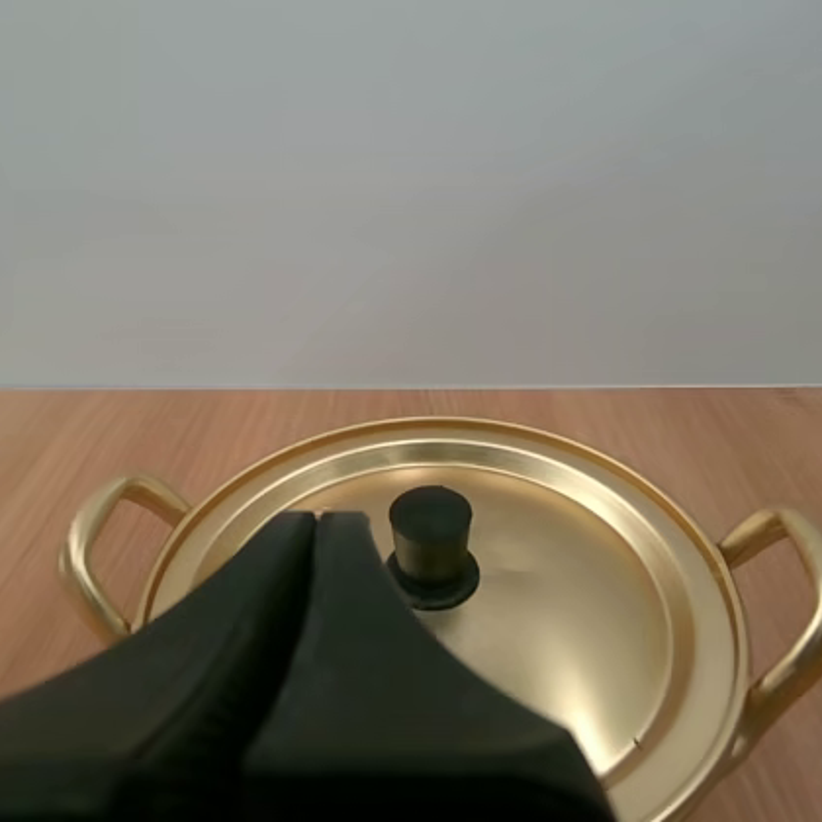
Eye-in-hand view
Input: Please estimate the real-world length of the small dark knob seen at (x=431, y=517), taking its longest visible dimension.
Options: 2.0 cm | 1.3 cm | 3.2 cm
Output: 3.2 cm
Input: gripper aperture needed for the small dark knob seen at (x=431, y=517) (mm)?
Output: 19 mm
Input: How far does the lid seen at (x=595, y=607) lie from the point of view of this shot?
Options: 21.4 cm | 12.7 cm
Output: 21.4 cm
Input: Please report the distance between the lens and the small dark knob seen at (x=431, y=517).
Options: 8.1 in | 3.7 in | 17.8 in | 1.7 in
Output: 8.1 in
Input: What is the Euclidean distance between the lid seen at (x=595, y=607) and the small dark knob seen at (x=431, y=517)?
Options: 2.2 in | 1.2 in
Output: 2.2 in
